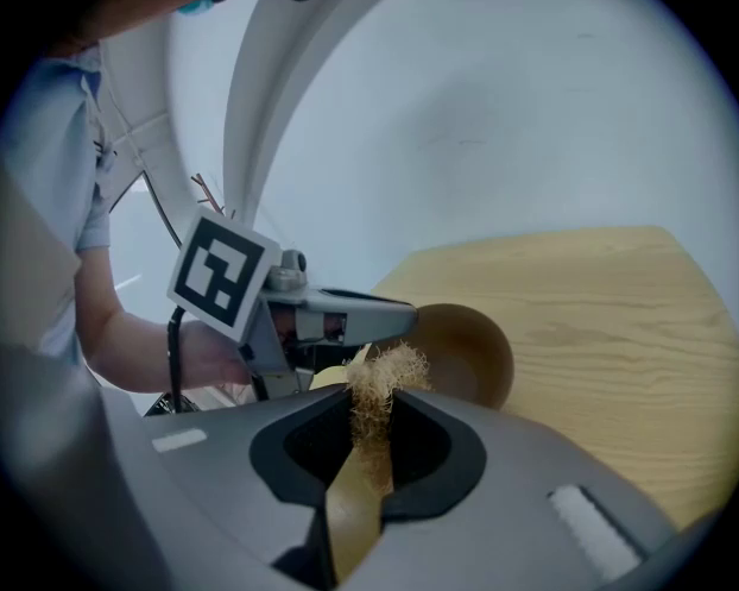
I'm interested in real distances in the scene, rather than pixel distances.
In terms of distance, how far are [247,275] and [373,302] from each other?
91 mm

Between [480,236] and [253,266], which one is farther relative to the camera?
[480,236]

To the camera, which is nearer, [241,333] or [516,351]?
[241,333]

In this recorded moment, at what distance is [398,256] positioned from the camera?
21.91 inches

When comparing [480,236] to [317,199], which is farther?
[317,199]

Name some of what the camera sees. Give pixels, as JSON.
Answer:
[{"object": "tan fibre scrubber", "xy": [379, 372]}]

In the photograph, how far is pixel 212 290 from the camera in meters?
0.083

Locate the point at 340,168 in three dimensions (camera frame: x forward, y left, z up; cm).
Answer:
(46.0, 8.6, 37.2)

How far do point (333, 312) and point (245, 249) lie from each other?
0.066 m

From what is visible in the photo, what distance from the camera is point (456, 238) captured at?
39.5 centimetres

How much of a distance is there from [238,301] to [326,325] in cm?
5.8

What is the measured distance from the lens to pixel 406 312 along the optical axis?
151 mm

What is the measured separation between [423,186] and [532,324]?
1.167ft

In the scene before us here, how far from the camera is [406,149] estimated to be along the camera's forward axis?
0.325 m

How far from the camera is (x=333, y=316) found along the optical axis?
122 millimetres

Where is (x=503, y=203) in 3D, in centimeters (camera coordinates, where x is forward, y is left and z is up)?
(27.8, -25.9, 17.9)

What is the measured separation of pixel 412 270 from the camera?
408 millimetres

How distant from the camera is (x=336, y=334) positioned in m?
0.127
